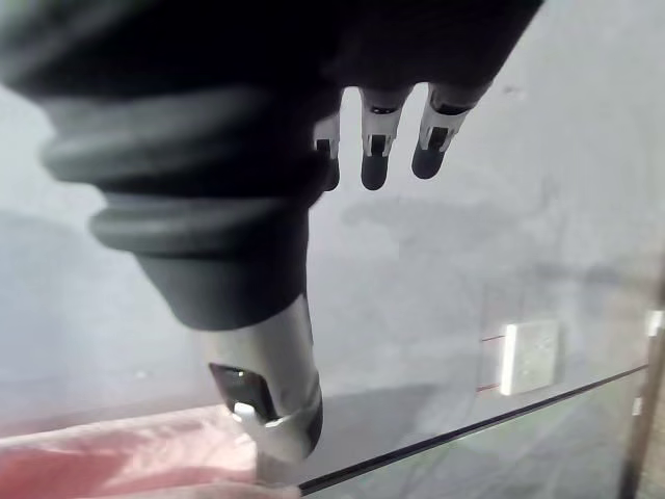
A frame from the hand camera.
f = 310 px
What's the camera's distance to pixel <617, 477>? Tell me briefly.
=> Depth: 559 millimeters.
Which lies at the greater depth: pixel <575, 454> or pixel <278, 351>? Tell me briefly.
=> Pixel <575, 454> lies farther out.
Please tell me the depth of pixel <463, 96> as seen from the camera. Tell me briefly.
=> It's roughly 91 millimeters from the lens.
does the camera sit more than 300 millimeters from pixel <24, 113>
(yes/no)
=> No
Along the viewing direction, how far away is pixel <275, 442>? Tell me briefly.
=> About 75 millimeters from the camera.
